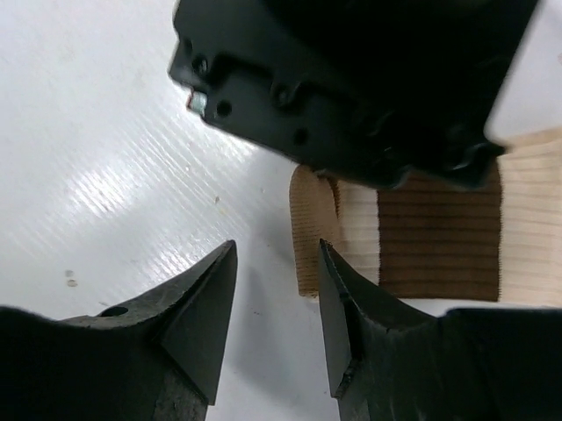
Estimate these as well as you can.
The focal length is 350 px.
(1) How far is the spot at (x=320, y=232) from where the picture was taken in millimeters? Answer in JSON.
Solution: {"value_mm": 152}
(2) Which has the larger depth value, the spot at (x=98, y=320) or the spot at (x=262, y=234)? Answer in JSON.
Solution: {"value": "spot at (x=262, y=234)"}
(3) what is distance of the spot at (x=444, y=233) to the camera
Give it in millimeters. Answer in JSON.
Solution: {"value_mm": 176}
